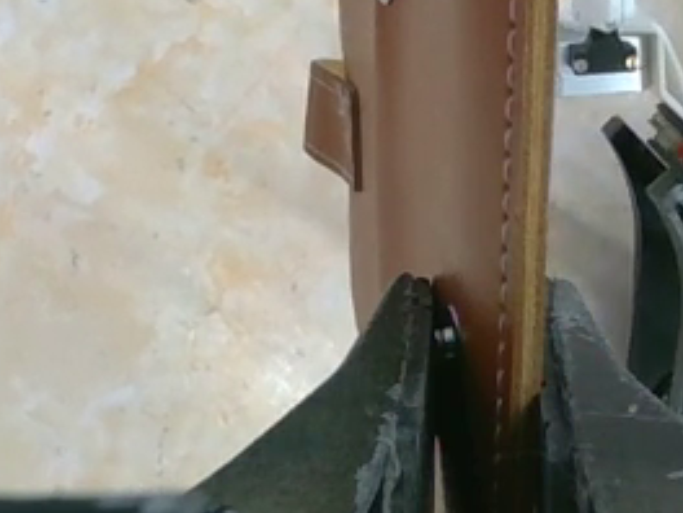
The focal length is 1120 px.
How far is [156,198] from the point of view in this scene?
1.579ft

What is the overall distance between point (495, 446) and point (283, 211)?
38.5 centimetres

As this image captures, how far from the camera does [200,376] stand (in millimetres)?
459

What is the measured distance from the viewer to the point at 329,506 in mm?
79

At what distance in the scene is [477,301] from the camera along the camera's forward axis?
0.383ft

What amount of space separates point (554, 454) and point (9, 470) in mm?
362

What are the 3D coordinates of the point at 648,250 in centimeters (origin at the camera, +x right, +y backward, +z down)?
(13.2, -47.1, -0.3)

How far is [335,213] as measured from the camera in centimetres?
50.0

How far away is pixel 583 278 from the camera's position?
521 millimetres

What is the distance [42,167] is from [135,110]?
4.7 centimetres

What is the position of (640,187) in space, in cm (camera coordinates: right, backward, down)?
(12.8, -46.6, -2.9)

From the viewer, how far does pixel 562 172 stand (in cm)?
53.9

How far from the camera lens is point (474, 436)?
11.9 cm

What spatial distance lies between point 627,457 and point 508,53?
0.122 ft

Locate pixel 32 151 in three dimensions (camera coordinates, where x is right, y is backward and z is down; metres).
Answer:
(-0.124, -0.474, -0.044)

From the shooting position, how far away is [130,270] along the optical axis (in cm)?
46.7
